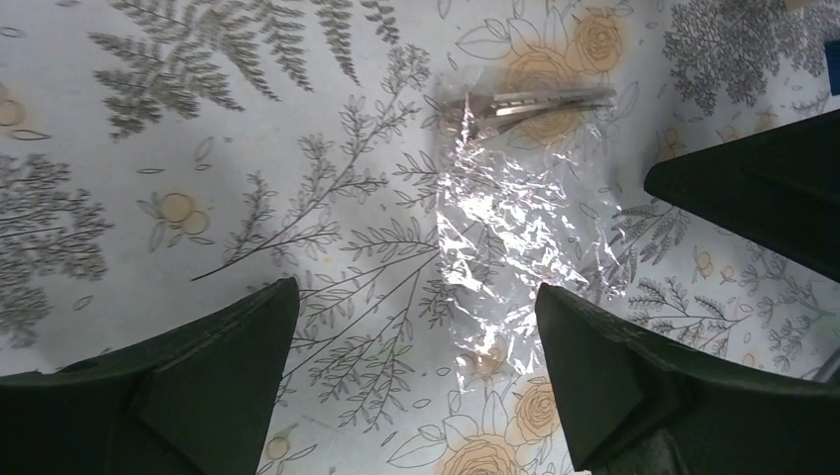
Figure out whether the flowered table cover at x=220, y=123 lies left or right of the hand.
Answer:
left
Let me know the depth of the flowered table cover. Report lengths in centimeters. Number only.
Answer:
14.6
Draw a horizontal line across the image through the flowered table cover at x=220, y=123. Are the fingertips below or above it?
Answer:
below
